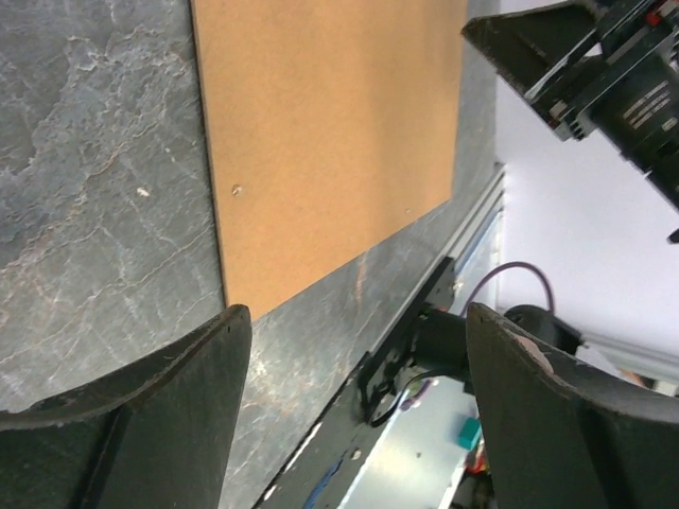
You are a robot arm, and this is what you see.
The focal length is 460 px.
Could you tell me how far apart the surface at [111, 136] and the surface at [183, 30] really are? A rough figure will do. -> 0.05 meters
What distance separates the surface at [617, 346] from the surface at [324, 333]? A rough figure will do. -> 0.56 meters
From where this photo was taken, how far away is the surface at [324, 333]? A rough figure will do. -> 0.33 meters
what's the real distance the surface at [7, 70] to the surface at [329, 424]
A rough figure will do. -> 0.31 meters
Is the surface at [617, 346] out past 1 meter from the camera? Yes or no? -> No
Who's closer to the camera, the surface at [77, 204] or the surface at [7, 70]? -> The surface at [7, 70]
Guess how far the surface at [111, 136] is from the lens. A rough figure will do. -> 0.17 meters
